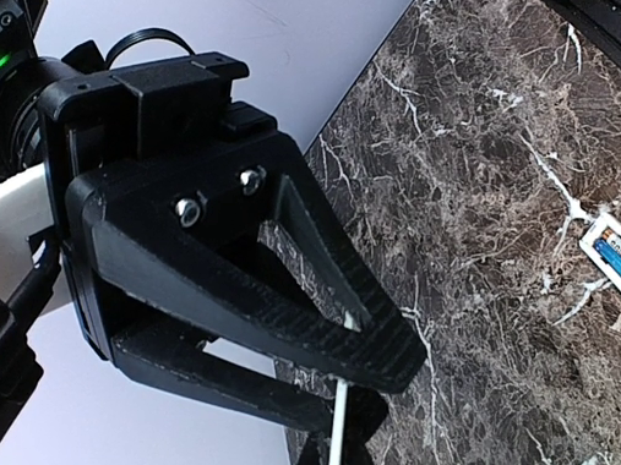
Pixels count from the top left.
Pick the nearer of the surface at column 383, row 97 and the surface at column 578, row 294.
The surface at column 578, row 294 is in front.
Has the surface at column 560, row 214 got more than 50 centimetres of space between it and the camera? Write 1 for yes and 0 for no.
0
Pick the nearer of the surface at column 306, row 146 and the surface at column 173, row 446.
The surface at column 173, row 446 sits closer.
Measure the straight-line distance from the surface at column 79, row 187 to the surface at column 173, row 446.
~66.2 centimetres
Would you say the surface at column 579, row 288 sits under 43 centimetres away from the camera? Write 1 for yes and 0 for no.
1
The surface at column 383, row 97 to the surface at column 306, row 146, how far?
Just about 28.4 centimetres.
